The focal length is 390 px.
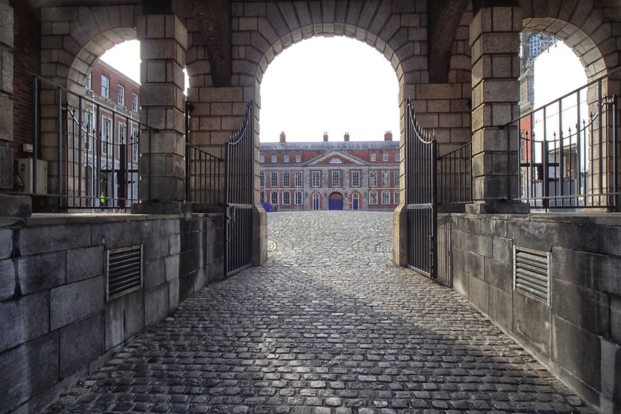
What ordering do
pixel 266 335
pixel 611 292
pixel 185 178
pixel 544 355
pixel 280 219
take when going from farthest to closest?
1. pixel 280 219
2. pixel 185 178
3. pixel 266 335
4. pixel 544 355
5. pixel 611 292

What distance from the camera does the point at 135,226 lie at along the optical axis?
4215 mm

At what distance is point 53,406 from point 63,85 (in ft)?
26.0

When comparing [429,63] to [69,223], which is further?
[429,63]

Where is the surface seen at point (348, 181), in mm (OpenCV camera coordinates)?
(5748, -3871, 58188)

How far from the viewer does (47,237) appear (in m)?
2.88

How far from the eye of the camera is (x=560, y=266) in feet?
10.9

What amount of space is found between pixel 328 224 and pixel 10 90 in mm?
14734

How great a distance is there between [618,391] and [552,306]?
3.02 ft

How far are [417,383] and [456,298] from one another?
3000mm

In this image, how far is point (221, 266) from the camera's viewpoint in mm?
7551

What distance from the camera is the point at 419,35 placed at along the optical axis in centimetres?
862

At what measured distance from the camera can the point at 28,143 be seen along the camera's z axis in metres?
8.15

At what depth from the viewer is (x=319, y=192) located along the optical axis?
5853 centimetres

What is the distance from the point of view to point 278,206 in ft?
191

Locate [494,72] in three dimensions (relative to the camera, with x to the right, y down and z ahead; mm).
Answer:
(2542, -1856, 5320)

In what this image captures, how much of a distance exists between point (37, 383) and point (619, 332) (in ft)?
13.1

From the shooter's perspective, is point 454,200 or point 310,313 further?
point 454,200

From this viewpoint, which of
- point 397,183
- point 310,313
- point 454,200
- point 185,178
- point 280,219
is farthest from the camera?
point 397,183

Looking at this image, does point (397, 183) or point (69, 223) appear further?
point (397, 183)

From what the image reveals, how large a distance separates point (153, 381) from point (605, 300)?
3509mm

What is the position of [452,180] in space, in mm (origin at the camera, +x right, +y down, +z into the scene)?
(3188, -589, 8672)

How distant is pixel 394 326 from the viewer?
4.54 metres
